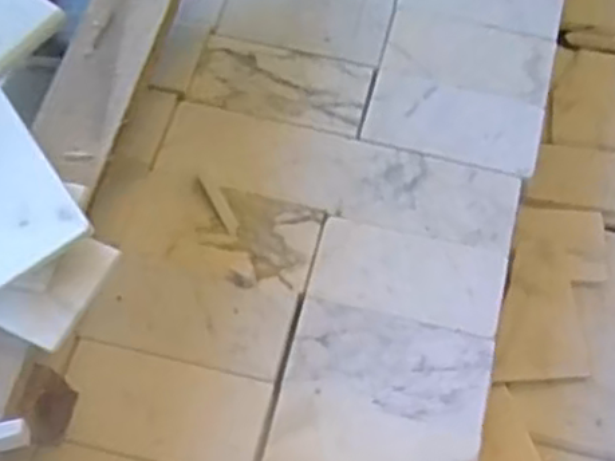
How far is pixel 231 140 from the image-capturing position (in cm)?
73.6

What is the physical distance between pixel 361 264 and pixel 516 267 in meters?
0.199

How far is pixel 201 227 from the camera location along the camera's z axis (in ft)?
2.292

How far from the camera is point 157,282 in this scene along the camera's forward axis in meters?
0.676

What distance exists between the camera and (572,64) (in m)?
0.970

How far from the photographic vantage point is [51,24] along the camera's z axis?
634mm

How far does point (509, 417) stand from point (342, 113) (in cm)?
30.3

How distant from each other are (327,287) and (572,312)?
0.260m

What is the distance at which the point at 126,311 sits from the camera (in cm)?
66.2

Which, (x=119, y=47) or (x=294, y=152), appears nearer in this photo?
(x=119, y=47)

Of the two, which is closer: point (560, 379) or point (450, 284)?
point (450, 284)

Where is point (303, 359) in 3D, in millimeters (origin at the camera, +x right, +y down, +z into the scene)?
(-2, 98, 646)

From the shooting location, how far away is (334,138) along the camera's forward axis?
74.1 centimetres

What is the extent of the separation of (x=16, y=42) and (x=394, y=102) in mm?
316

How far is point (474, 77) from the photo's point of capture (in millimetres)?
781

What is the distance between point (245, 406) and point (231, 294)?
91 mm

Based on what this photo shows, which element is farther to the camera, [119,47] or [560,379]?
[560,379]

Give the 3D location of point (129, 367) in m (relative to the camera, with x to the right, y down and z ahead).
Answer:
(-0.130, 0.102, 0.641)

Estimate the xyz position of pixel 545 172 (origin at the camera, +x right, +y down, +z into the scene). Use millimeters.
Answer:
(244, -58, 874)

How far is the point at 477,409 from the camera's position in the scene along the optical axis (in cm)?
62.8

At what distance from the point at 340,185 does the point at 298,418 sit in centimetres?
20.2
